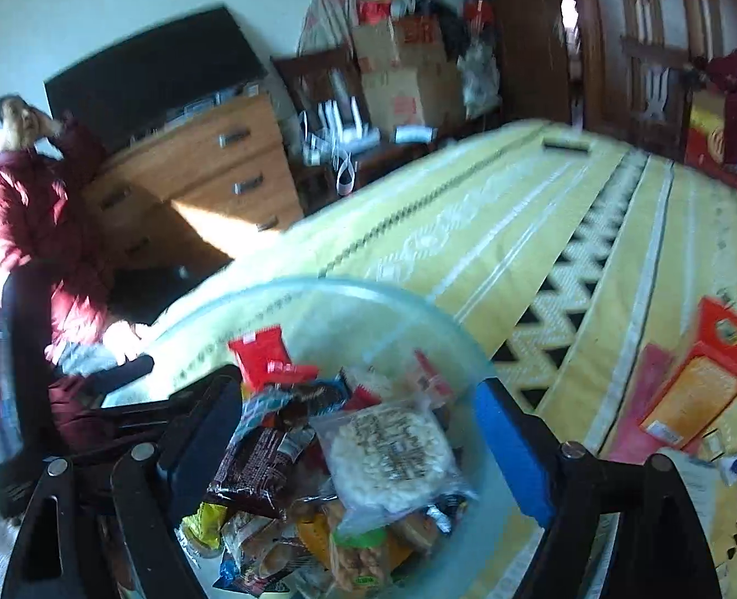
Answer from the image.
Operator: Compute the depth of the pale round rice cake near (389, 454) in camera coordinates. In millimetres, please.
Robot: about 186 millimetres
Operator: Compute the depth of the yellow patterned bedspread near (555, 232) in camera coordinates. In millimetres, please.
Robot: about 522 millimetres
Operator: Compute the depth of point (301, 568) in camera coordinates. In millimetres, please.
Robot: about 182 millimetres
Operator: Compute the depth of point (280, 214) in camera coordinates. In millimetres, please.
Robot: about 1174 millimetres
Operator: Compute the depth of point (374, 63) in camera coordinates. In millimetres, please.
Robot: about 1319 millimetres
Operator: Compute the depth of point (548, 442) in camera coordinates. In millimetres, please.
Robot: about 77 millimetres
